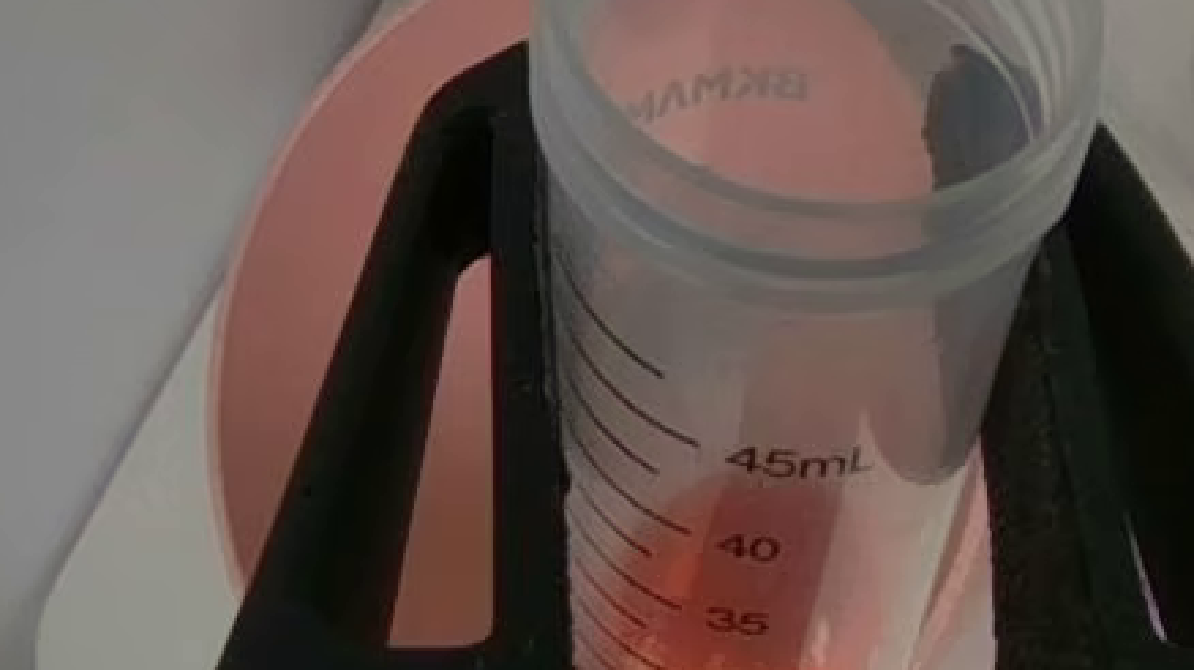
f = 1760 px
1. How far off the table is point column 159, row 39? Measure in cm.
~5.8 centimetres
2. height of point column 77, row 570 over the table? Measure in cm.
~0.0 centimetres
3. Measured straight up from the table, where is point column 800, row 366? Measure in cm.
~22.3 centimetres
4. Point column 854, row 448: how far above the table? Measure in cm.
~21.5 centimetres
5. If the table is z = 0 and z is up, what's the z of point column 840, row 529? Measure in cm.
~20.9 centimetres
